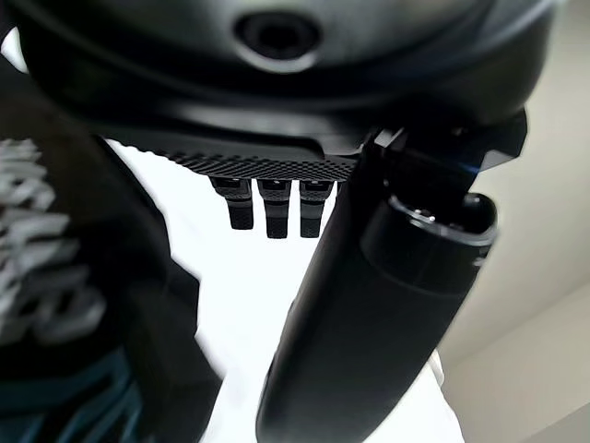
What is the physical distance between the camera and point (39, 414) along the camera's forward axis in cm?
7.9

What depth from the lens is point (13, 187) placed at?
112mm

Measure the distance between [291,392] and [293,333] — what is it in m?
0.019

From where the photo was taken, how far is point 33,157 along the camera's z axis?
12.7 centimetres

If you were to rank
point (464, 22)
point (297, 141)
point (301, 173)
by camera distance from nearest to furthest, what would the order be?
point (464, 22) → point (297, 141) → point (301, 173)

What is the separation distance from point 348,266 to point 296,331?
25mm

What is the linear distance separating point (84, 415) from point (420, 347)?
10.4 centimetres

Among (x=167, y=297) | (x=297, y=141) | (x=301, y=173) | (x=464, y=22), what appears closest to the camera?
(x=464, y=22)

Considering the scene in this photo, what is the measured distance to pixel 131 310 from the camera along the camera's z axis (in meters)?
0.108

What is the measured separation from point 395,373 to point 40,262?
123 millimetres

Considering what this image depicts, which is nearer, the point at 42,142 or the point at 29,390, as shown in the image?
the point at 29,390

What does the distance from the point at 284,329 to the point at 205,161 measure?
0.052 m

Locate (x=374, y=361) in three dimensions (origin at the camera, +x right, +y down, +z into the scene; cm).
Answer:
(1.7, 3.2, 7.0)

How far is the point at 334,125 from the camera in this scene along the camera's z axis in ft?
0.187

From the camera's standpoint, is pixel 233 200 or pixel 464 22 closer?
pixel 464 22

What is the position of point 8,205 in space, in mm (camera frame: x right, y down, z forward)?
(-115, -10, 105)

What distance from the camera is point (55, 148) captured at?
13.7cm

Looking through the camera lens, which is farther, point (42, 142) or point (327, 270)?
point (42, 142)

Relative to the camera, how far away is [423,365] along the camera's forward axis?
70mm

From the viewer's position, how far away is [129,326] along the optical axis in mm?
105

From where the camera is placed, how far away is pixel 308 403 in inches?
3.13

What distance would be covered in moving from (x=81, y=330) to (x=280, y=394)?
2.81 inches

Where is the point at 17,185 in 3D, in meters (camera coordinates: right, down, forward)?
(-0.119, -0.019, 0.113)
